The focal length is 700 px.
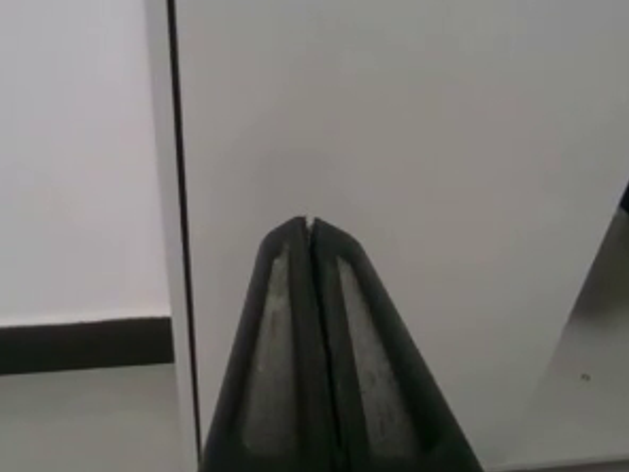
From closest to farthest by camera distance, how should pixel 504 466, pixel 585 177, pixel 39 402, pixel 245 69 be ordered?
pixel 245 69 < pixel 585 177 < pixel 504 466 < pixel 39 402

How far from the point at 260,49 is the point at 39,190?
36.8 cm

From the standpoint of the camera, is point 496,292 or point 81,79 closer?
point 496,292

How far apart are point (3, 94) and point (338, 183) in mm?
326

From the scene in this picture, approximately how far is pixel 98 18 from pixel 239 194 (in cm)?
26.4

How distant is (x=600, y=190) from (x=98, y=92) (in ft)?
1.169

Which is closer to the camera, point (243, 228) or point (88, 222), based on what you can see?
point (243, 228)

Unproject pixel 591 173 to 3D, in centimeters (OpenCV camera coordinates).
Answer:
(12.6, -2.8, 33.1)

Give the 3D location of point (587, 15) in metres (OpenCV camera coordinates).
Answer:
(0.103, -0.083, 0.279)

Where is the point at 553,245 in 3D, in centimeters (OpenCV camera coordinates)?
(11.8, 0.5, 35.6)

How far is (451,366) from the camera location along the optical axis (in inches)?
15.80

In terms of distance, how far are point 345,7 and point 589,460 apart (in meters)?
0.404

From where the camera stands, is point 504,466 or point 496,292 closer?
point 496,292

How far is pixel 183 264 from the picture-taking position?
0.309 m

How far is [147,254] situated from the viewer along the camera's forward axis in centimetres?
61.7

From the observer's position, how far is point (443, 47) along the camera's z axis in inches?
10.76

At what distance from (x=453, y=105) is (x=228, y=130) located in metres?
0.092

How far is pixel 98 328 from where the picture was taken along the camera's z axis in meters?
0.652

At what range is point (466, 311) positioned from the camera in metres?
0.373

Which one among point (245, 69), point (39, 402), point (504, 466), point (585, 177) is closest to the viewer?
point (245, 69)

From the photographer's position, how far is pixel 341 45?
0.263 m

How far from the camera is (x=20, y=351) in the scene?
649mm

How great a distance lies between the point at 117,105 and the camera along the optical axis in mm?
527
